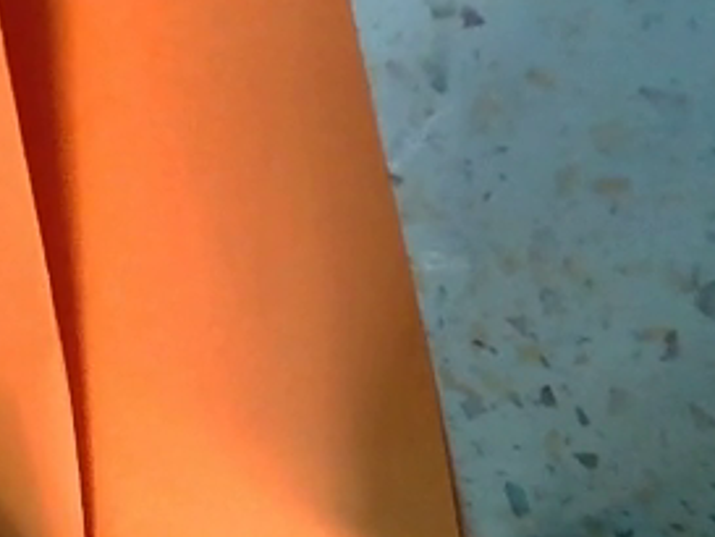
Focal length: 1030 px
Prompt: Need to know the nearer one: point 388,43 or point 166,216.
Response: Point 388,43

Prompt: Give me the depth of point 409,205.
Response: 0.081 metres

Prompt: Guess how far point 155,27 is from the lens.
Response: 0.090 metres

Prompt: Checking: how far is point 488,318 from my camera right now?
Response: 0.081 metres

Prompt: Based on this photo, what's the distance between point 281,14 and point 488,318?
Response: 0.029 metres

Prompt: Determine the distance from point 155,27 to point 166,216.
Response: 0.019 metres

